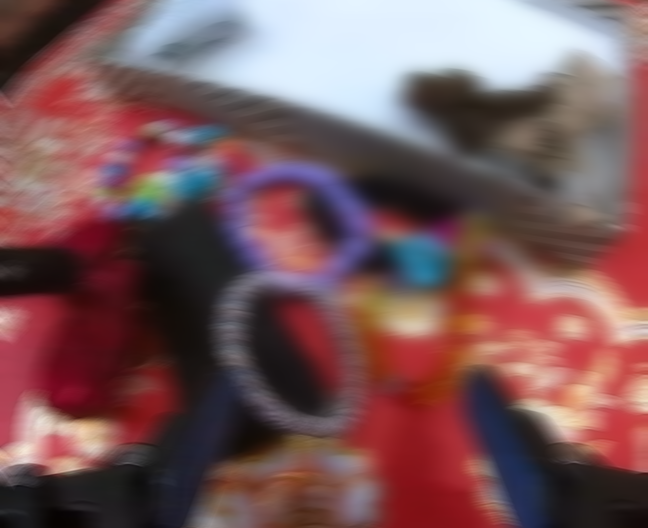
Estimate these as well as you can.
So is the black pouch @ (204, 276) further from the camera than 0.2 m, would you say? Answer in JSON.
{"value": false}
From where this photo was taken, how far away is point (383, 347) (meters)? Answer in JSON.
{"value_m": 0.155}
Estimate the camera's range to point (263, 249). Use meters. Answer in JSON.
{"value_m": 0.181}
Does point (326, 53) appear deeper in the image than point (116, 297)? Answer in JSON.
{"value": true}
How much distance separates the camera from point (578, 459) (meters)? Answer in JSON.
{"value_m": 0.065}
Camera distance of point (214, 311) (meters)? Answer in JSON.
{"value_m": 0.140}
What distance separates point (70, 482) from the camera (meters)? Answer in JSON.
{"value_m": 0.066}
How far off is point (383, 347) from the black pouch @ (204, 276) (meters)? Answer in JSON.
{"value_m": 0.074}
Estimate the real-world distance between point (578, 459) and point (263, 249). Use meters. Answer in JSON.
{"value_m": 0.149}
